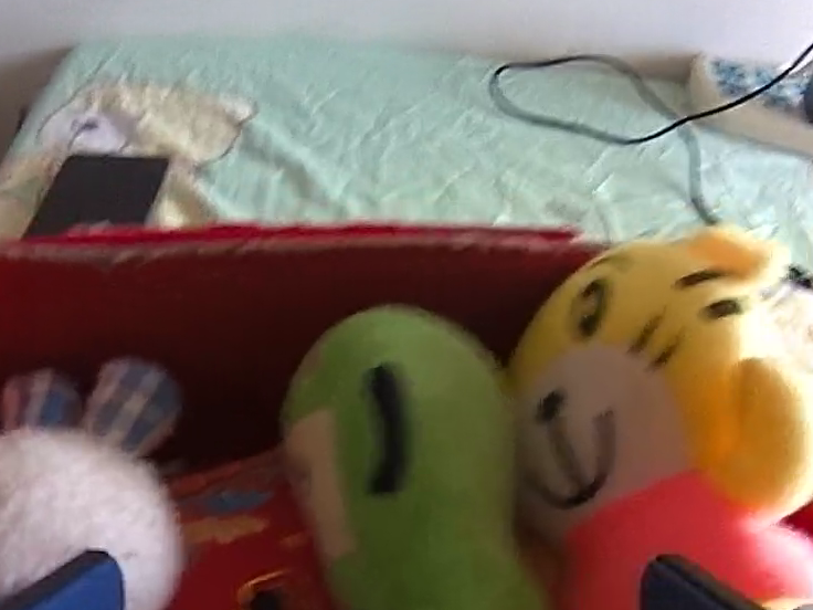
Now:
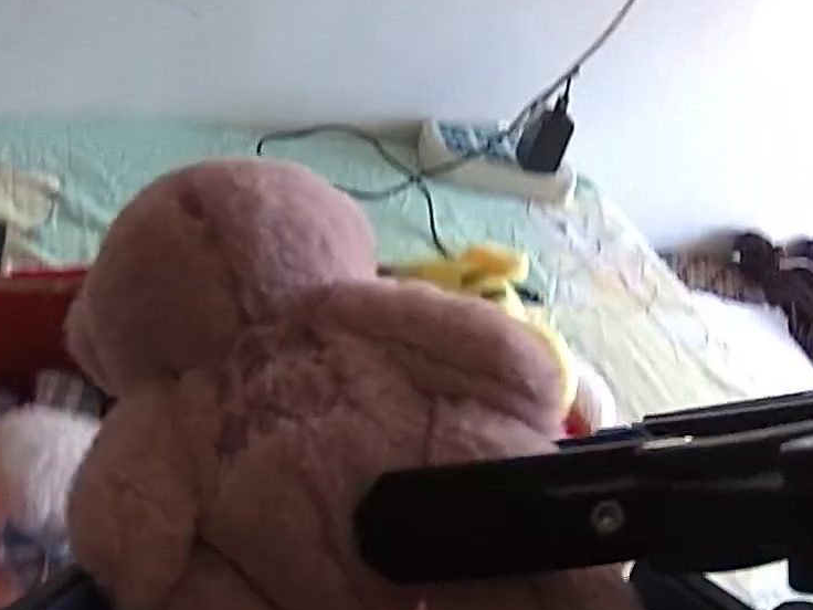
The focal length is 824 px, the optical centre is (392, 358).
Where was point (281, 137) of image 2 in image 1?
[524, 67]
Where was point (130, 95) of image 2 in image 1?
[346, 13]
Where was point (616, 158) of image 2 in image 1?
out of view
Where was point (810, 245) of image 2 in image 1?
out of view
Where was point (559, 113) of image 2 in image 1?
out of view
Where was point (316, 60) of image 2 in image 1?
out of view
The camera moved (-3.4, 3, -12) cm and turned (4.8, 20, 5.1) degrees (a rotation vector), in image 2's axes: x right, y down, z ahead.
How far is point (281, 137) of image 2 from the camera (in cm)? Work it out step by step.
Same point in image 1: (524, 67)
Lens distortion: too large to triangulate
Depth by eye ~ 81.4 cm
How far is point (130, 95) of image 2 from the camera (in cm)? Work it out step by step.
Same point in image 1: (346, 13)
Lens distortion: too large to triangulate
Depth by eye ~ 73.3 cm
